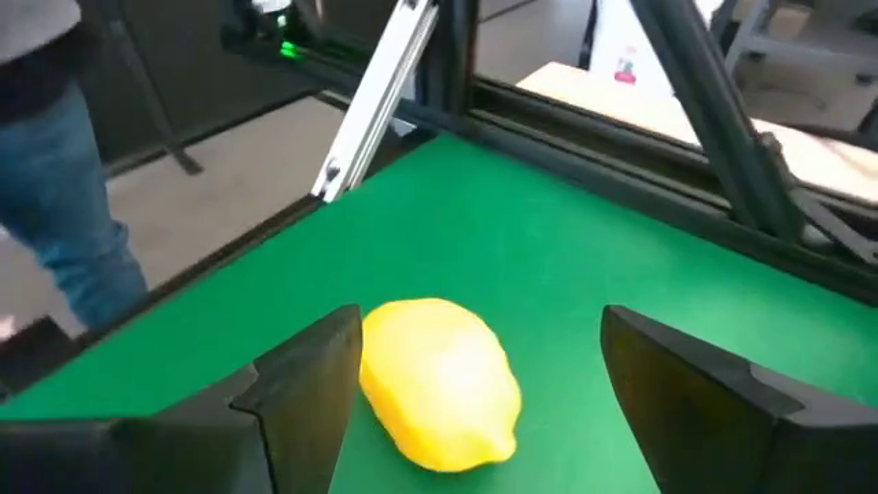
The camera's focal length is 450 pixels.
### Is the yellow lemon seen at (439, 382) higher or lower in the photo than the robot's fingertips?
lower

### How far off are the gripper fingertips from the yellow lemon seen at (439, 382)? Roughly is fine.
4 centimetres

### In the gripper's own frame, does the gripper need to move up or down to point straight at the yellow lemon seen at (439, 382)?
down

